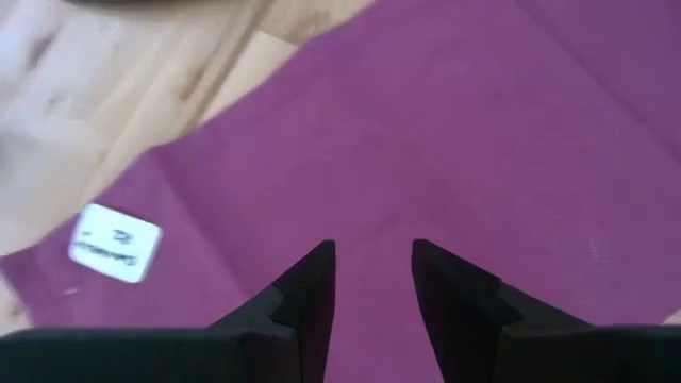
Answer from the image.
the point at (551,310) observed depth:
2.5 inches
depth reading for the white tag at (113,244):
8.0 inches
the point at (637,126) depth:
7.2 inches
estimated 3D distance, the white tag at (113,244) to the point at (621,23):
12.6 inches
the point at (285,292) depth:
2.7 inches
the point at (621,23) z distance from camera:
7.7 inches
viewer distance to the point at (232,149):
8.1 inches
